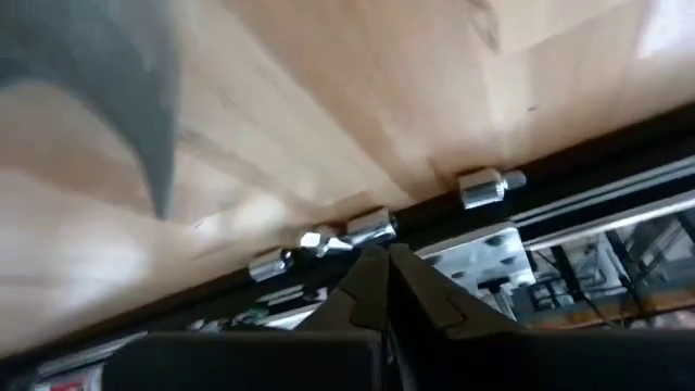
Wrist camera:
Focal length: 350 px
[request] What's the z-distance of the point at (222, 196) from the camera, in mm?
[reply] 138 millimeters
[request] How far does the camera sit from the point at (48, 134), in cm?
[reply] 9.5 centimeters
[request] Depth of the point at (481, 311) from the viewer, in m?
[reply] 0.064 meters
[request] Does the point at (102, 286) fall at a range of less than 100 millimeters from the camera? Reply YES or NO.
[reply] NO
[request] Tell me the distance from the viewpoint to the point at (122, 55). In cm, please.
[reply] 7.8 centimeters
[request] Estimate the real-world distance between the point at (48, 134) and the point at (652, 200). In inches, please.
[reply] 9.4 inches
